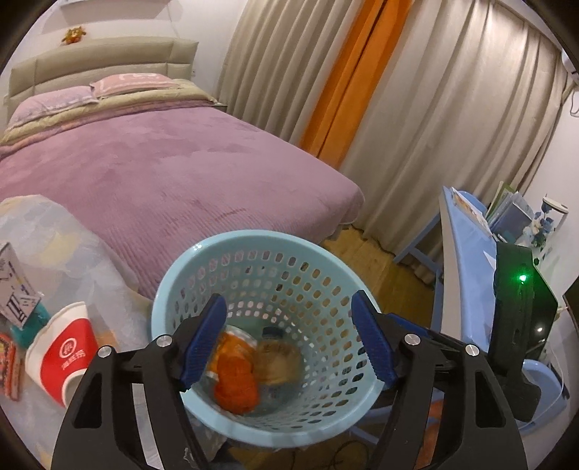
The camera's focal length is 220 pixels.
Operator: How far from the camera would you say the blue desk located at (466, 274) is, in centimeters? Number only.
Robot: 38.2
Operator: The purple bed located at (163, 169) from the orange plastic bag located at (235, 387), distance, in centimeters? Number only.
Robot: 66.2
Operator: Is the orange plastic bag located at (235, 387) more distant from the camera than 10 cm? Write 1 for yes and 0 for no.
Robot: 1
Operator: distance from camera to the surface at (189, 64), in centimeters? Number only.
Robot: 147.1
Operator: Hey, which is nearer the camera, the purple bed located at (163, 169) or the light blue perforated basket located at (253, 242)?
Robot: light blue perforated basket
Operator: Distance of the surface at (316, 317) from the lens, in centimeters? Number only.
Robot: 35.8
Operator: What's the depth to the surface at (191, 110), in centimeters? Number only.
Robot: 126.3
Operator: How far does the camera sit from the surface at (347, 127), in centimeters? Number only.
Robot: 143.5
